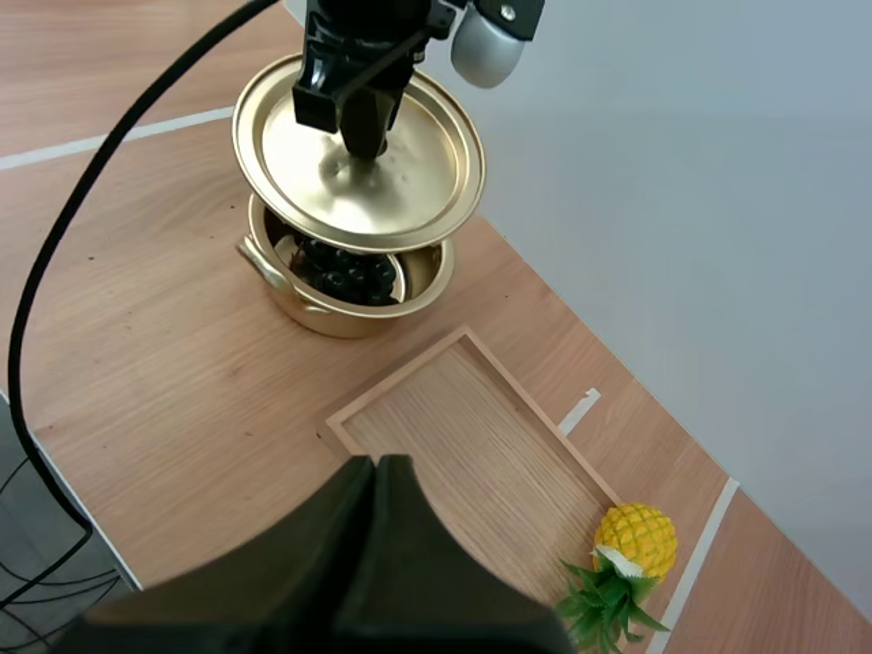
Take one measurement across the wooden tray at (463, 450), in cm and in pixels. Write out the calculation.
Physical span ≈ 19.4 cm
Edge pixels: (393, 373), (559, 560)
Apparent span = sqrt((559 - 393)^2 + (560 - 373)^2) = 250 px
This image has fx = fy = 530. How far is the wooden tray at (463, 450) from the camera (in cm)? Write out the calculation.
Depth = focal length * physical span / apparent span = 530 * 19.4 / 250 = 41.1 cm
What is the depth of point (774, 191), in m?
0.395
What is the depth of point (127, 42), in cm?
51.3
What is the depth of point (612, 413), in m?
0.518
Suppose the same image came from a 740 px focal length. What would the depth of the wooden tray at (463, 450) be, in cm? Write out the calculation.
Depth = focal length * physical span / apparent span = 740 * 19.4 / 250 = 57.4 cm
